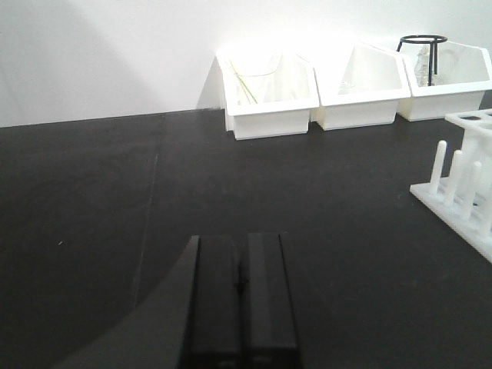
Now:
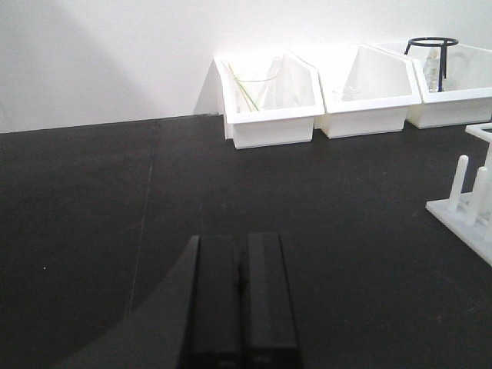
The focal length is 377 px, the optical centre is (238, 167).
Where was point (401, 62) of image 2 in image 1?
[392, 58]
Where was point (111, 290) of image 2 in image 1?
[122, 261]
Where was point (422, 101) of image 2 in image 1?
[411, 94]
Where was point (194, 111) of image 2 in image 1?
[198, 106]
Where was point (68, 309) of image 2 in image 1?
[84, 276]
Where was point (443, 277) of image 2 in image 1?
[421, 250]
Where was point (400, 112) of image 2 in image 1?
[391, 105]
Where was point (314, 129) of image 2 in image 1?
[310, 122]
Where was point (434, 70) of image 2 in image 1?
[425, 66]
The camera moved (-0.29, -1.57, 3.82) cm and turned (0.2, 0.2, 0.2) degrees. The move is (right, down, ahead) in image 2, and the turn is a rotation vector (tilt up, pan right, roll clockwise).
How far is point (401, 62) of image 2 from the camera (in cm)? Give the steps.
In image 1: (392, 58)
Lens distortion: small
With the camera's turn undone = (392, 58) rotated by (-0.2, -0.2, -0.2) degrees = (390, 59)
Disparity in x = 390 - 401 = -11 px
Pixels from centre = 390 - 238 = 152 px
Depth = (focal length · move right - pixels from centre · move ahead) / disparity = (377 · (-0.29) - 152 · 3.82) / (-11) = (-109.33 - 580.64) / (-11) = -689.97 / (-11) = 62.7 cm
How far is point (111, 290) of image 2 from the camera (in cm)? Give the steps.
In image 1: (122, 261)
Lens distortion: small
With the camera's turn undone = (122, 261) rotated by (-0.2, -0.2, -0.2) degrees = (121, 263)
Disparity in y = 263 - 290 = -27 px
Pixels from centre = 263 - 167 = 96 px
Depth = (focal length · move down - pixels from centre · move ahead) / disparity = (377 · (-1.57) - 96 · 3.82) / (-27) = (-591.89 - 366.72) / (-27) = -958.61 / (-27) = 35.5 cm
